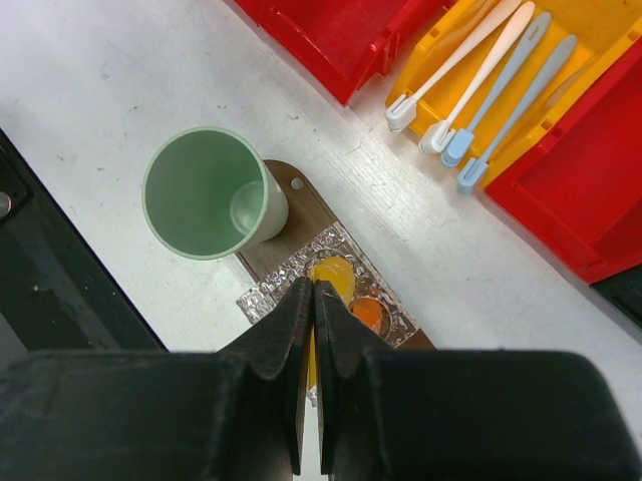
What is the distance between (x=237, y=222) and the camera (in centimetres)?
39.0

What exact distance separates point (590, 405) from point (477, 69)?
15.89 inches

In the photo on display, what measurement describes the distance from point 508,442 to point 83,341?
0.508 meters

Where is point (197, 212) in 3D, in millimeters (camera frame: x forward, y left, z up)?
(316, 98, 21)

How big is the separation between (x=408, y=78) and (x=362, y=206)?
0.412ft

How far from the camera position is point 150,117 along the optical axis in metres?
0.431

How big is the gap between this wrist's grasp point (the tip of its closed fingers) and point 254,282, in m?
0.272

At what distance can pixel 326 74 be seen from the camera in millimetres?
363

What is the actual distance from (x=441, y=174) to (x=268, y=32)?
21.8 cm

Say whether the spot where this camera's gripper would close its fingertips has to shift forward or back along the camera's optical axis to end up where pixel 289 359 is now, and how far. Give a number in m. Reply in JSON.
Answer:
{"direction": "back", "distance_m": 0.073}

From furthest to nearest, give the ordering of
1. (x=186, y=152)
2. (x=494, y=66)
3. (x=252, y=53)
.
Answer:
1. (x=252, y=53)
2. (x=494, y=66)
3. (x=186, y=152)

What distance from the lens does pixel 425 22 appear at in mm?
380

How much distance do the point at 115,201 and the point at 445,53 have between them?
14.61 inches

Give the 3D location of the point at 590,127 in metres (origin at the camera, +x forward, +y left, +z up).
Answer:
(0.363, -0.253, 0.104)

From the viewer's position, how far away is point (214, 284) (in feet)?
1.375

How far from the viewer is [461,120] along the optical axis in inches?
13.53

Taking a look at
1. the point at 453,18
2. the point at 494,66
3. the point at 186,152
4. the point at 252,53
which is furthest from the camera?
the point at 252,53

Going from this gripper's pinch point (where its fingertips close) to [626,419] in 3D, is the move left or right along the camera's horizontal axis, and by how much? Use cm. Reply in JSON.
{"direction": "right", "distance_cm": 2.7}

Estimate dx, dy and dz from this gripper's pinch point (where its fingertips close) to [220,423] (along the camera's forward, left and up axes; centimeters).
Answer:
(-11.4, 0.6, 0.2)

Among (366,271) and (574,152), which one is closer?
(366,271)

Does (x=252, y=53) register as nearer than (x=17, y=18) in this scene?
Yes

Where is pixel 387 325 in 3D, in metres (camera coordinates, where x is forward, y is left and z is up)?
(0.288, -0.050, -0.063)

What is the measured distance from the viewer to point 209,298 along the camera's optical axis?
16.54 inches

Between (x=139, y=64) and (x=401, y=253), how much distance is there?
35.1 cm

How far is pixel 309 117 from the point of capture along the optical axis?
40.4 cm

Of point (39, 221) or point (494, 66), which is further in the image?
point (39, 221)

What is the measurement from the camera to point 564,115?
11.65 inches
